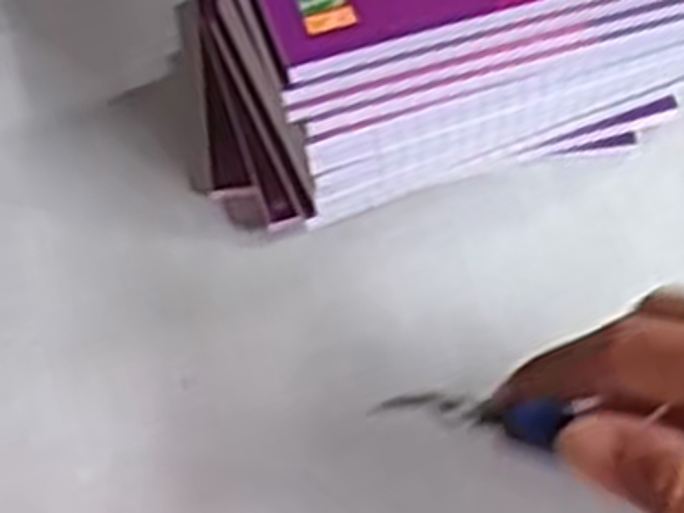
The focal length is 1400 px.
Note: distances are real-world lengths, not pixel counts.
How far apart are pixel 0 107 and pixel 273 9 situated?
114 millimetres

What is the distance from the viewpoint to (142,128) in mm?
441

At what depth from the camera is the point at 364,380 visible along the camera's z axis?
1.285 feet

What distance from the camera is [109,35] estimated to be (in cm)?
45.9

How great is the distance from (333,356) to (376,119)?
68mm

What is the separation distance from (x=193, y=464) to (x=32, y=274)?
2.96 inches

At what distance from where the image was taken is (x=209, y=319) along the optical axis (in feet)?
1.32

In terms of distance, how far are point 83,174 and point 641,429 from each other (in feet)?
0.69

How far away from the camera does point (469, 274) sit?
40.8 cm

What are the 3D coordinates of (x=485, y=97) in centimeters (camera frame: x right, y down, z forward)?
(4.0, -4.5, 39.0)

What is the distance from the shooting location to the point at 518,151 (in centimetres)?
41.8

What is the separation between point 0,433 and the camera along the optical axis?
38.7 cm

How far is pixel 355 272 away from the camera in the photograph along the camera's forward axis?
1.339 ft

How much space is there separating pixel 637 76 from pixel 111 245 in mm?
163

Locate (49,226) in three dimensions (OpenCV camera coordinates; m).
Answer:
(-0.086, -0.009, 0.418)

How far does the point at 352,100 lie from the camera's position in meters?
0.37

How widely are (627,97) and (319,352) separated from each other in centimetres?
12.1

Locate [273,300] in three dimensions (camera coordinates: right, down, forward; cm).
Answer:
(-1.9, 1.3, 40.4)
